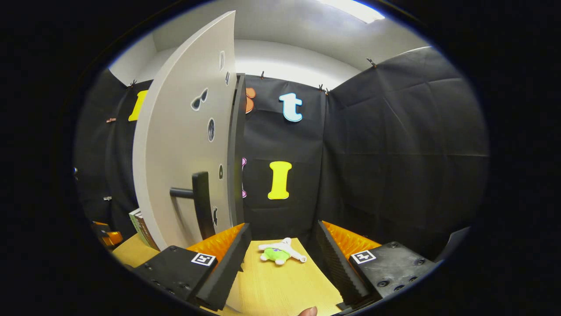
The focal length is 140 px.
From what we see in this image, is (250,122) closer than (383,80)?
No

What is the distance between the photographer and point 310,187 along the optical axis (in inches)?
42.25

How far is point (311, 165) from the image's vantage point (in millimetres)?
1070

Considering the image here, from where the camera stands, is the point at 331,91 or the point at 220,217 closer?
the point at 220,217

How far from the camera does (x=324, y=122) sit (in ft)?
3.620

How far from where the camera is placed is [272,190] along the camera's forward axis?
0.971 metres

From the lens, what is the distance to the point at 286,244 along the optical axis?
2.147 feet

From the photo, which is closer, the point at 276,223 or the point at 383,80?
the point at 383,80

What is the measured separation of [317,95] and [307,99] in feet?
0.427

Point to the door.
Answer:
(184, 153)

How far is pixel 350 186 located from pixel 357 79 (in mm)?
834

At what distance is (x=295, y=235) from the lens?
3.440ft

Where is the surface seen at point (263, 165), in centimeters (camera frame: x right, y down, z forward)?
(-12.1, 2.9, 94.3)

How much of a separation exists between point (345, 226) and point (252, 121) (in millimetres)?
1030

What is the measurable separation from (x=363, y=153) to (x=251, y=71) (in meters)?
1.079

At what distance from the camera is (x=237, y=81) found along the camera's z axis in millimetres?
400

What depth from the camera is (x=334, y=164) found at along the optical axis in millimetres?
978

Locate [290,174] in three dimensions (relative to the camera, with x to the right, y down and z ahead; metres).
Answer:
(0.068, 0.103, 1.012)
